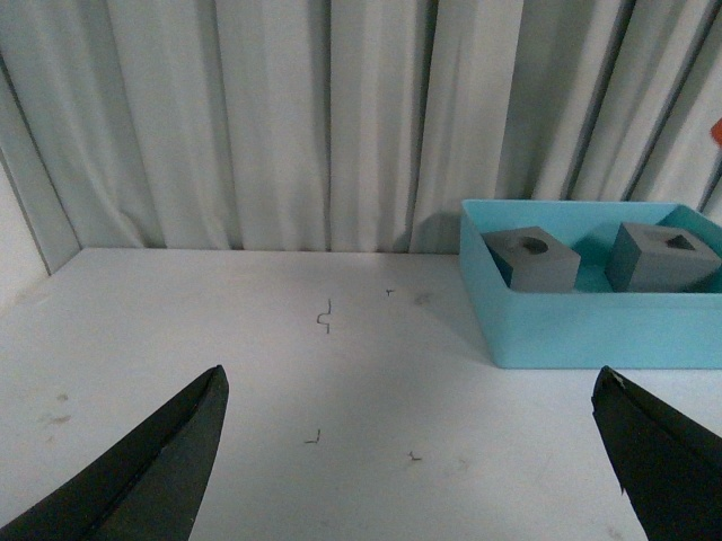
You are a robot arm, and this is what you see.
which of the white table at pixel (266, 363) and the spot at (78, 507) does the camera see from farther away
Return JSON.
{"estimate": "white table at pixel (266, 363)"}
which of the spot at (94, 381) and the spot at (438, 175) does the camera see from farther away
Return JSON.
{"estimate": "spot at (438, 175)"}
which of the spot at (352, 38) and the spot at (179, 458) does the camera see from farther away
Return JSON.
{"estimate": "spot at (352, 38)"}
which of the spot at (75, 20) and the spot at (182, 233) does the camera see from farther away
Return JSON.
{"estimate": "spot at (182, 233)"}
